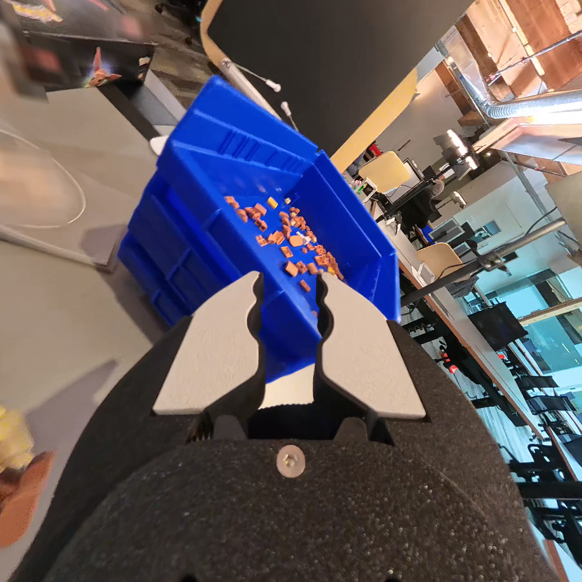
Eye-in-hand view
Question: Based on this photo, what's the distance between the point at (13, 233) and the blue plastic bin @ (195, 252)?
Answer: 17.7cm.

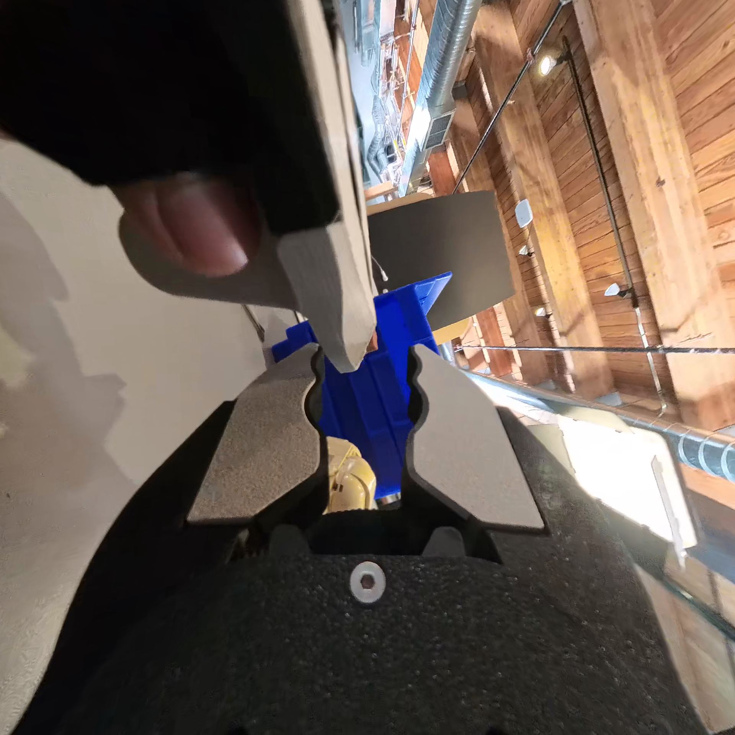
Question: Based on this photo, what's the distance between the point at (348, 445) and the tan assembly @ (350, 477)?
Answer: 3.5cm.

